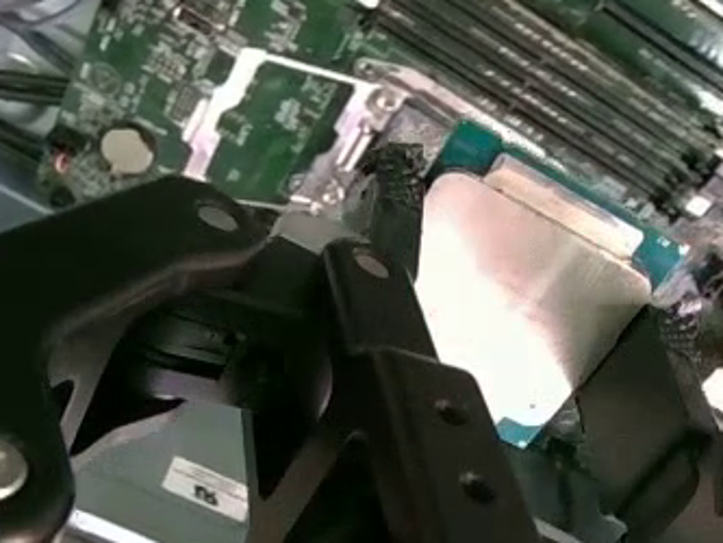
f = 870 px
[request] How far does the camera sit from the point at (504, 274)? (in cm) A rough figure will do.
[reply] 14 cm.
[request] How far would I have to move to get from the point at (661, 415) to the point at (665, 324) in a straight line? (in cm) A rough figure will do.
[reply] 2 cm.
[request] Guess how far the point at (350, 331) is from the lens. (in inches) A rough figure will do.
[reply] 4 in.
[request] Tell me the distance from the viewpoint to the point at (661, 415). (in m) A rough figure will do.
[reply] 0.13 m.
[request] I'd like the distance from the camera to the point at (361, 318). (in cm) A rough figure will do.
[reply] 10 cm.
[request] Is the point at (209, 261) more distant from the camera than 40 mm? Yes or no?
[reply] Yes.
